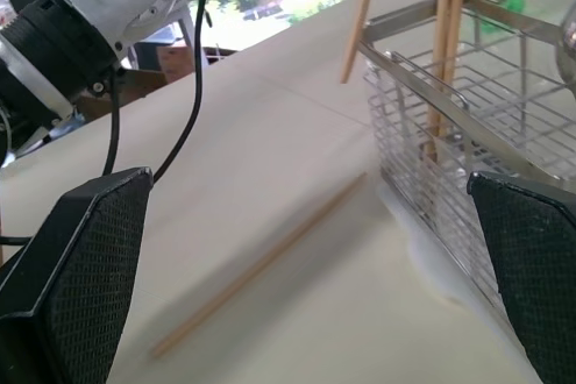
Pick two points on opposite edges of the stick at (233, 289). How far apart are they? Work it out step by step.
True size ≈ 22.7 cm
Endpoints: (153, 357), (365, 179)
Apparent size = √((365 - 153)² + (357 - 179)²) = 277 px
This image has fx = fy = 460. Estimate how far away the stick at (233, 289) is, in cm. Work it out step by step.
Depth = focal length × true size / apparent size = 460 × 22.7 / 277 = 37.7 cm
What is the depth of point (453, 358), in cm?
25.5
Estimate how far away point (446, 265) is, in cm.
30.7
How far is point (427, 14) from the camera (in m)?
0.314
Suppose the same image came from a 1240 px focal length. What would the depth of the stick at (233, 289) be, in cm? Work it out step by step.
Depth = focal length × true size / apparent size = 1240 × 22.7 / 277 = 101.6 cm
